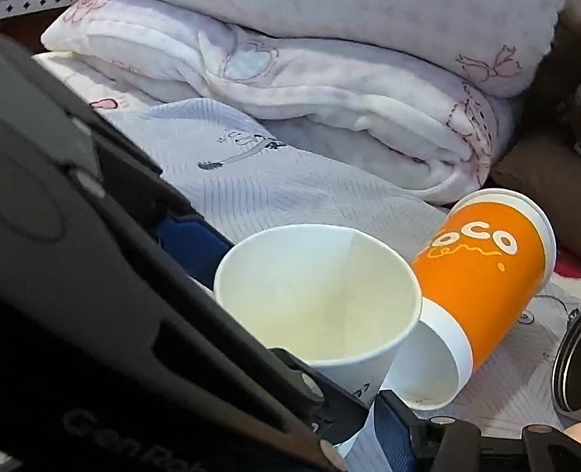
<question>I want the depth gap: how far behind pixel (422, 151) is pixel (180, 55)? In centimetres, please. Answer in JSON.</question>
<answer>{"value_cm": 8.2}</answer>
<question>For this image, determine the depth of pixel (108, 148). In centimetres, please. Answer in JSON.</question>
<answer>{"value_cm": 11.9}</answer>
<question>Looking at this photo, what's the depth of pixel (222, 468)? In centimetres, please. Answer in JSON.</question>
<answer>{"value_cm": 5.5}</answer>
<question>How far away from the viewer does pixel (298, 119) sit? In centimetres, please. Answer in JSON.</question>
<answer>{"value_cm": 45.1}</answer>
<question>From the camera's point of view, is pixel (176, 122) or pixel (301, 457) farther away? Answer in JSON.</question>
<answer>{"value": "pixel (176, 122)"}</answer>
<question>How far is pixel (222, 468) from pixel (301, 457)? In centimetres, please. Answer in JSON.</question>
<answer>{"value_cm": 1.4}</answer>
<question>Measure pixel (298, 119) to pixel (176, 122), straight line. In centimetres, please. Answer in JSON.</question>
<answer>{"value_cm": 12.5}</answer>
